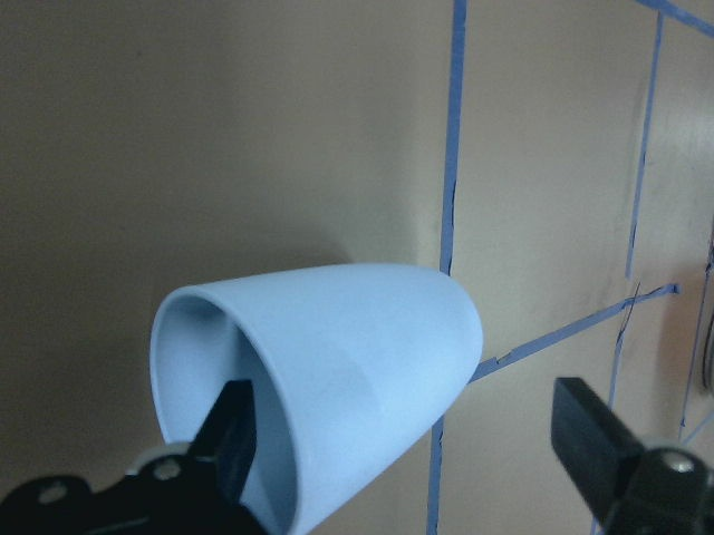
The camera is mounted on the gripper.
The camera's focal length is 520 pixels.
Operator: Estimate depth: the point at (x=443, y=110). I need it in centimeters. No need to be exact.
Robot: Approximately 25 centimeters
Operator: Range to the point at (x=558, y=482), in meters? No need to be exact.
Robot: Approximately 0.42 meters
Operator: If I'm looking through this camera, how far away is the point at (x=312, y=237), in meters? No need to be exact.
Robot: Approximately 0.21 meters
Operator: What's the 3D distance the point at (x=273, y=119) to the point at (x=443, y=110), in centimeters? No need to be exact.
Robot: Approximately 9 centimeters
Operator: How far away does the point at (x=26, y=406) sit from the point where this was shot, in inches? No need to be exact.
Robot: Approximately 6 inches
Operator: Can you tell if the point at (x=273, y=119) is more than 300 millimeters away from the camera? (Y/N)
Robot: N
